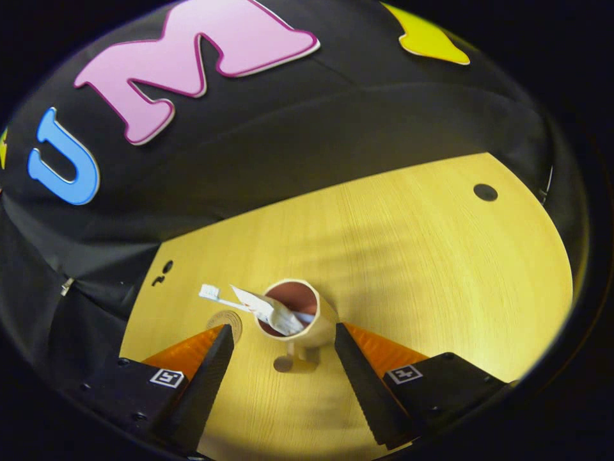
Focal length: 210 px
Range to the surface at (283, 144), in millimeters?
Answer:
329 millimeters.
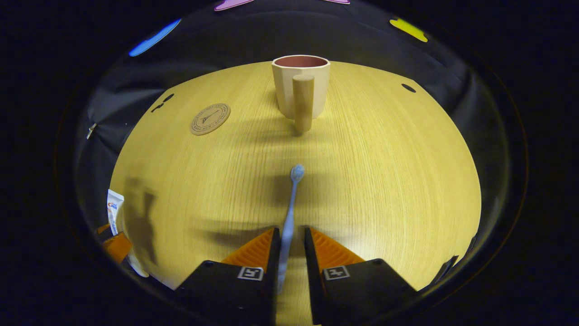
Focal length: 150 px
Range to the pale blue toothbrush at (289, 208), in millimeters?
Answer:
159 millimeters.
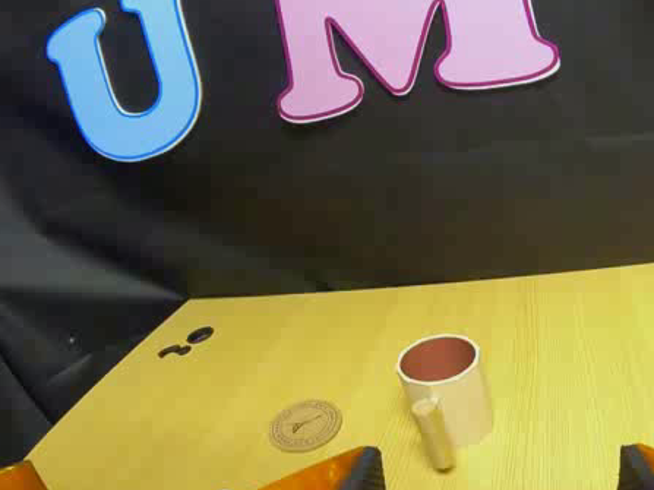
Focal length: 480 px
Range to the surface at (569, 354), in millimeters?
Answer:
457 millimeters.
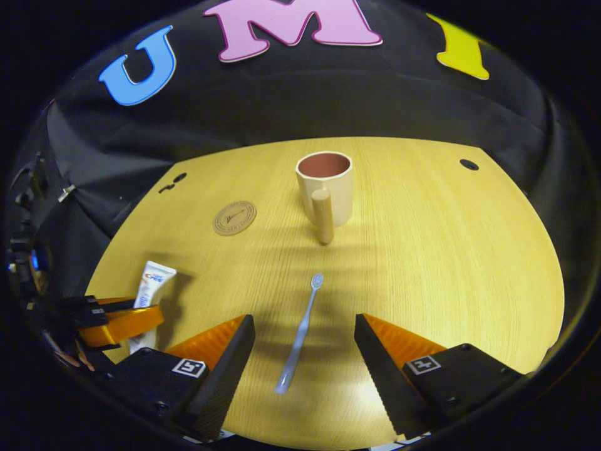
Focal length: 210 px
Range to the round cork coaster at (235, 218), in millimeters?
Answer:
372 millimeters.
